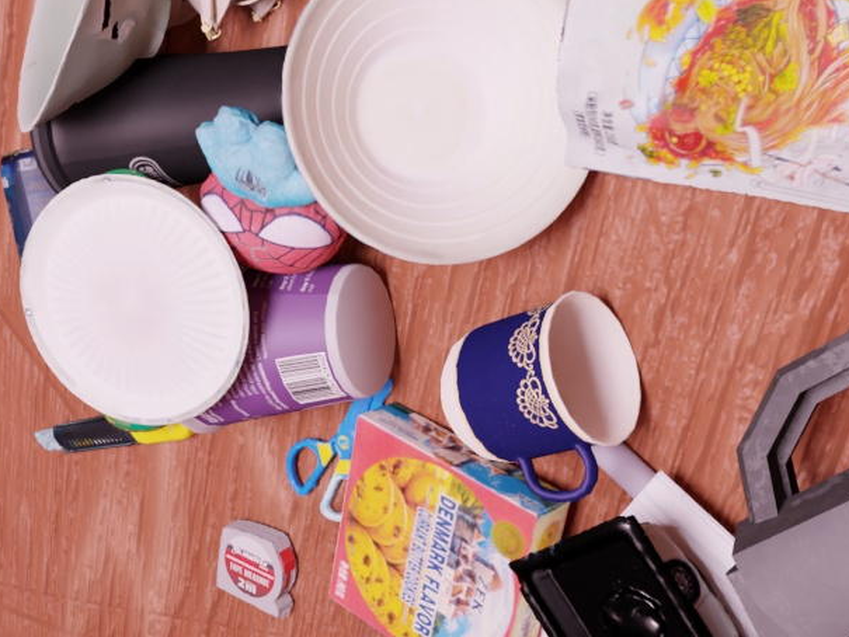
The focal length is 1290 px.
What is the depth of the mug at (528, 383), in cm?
72.3
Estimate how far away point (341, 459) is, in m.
0.86
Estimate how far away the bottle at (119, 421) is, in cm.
86.9
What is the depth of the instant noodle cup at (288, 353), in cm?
82.5
